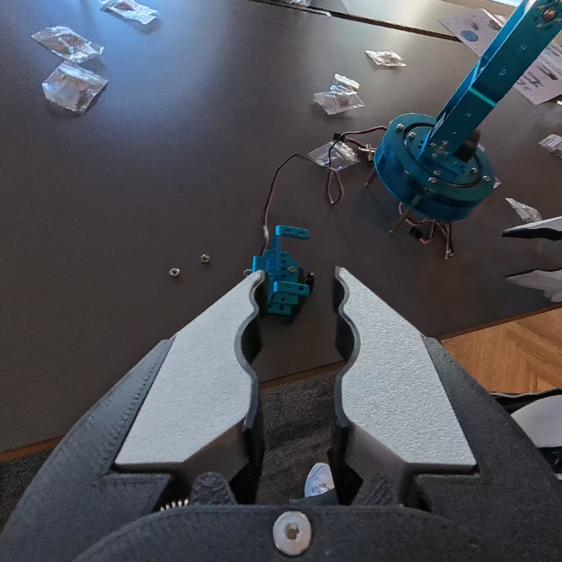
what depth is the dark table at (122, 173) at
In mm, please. 320 mm from the camera.
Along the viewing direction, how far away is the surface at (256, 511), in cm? Around 5.0 cm.
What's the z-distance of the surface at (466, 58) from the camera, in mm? Estimated at 667 mm.
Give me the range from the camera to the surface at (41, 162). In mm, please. It's 306 mm away.
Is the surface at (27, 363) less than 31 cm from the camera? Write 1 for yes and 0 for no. 1
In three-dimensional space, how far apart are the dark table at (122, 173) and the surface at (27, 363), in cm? About 18.1 cm apart.
